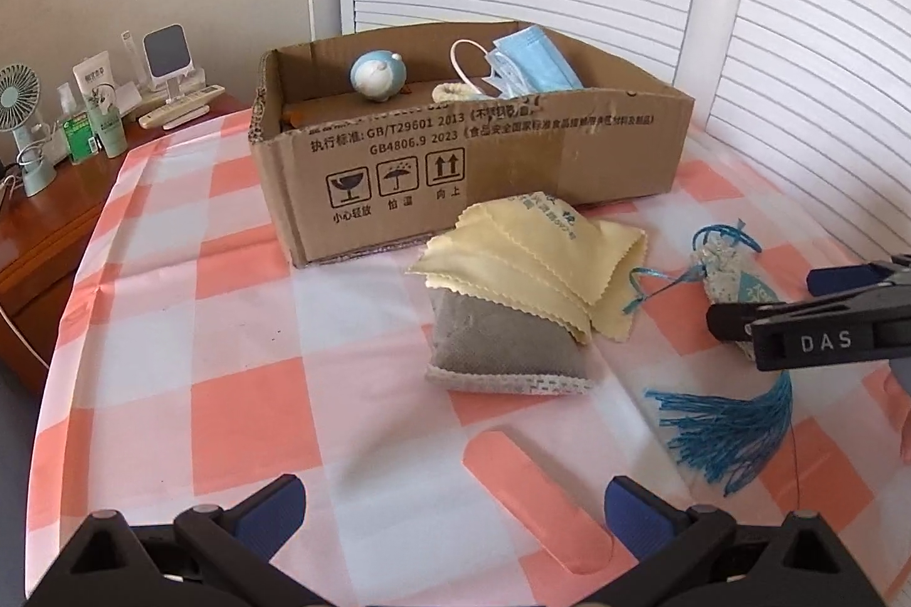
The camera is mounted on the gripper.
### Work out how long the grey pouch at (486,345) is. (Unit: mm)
61

